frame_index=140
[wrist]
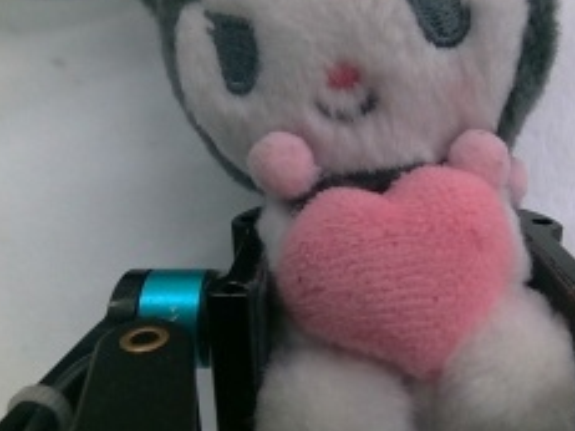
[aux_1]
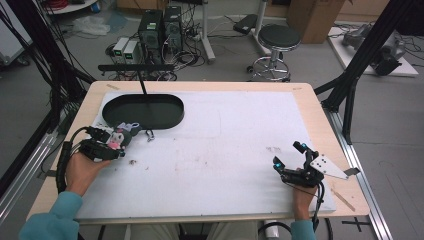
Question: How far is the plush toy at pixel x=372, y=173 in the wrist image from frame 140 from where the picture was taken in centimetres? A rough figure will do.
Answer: 8 cm.

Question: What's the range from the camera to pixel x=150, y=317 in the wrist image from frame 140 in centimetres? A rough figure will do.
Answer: 8 cm.

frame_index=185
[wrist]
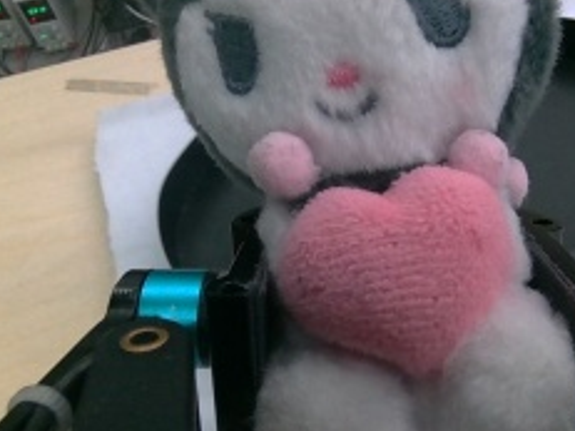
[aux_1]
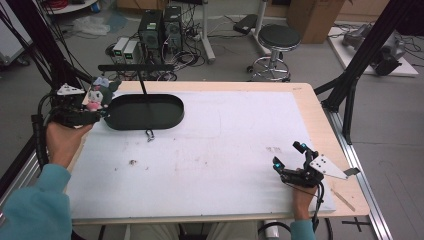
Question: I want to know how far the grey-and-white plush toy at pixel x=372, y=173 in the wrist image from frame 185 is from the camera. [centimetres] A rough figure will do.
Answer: 8 cm.

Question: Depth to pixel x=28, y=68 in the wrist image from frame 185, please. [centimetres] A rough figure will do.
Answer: 141 cm.

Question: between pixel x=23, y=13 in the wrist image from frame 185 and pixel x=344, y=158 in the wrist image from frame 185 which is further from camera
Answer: Pixel x=23, y=13 in the wrist image from frame 185.

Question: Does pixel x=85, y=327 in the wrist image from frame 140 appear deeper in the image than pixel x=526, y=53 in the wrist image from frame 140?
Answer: Yes.

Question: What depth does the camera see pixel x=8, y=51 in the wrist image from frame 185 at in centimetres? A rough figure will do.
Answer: 144 cm.

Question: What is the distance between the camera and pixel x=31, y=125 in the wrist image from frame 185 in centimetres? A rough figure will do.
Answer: 39 cm.

